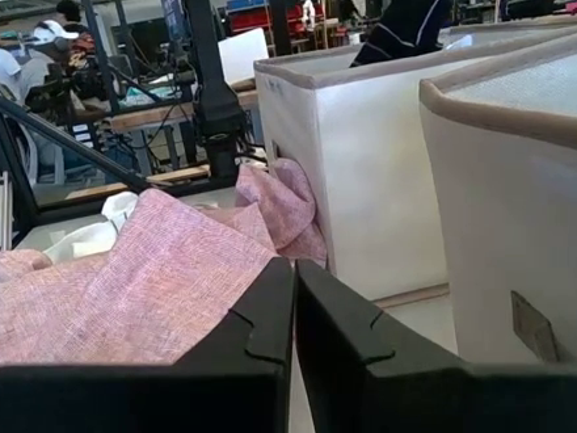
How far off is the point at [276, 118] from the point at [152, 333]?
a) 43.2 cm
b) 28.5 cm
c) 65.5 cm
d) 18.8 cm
b
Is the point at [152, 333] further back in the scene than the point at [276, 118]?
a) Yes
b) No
b
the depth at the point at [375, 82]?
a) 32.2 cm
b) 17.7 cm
a
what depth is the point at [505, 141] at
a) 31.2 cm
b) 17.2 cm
b
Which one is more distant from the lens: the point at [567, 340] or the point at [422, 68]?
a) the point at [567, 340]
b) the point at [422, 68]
b
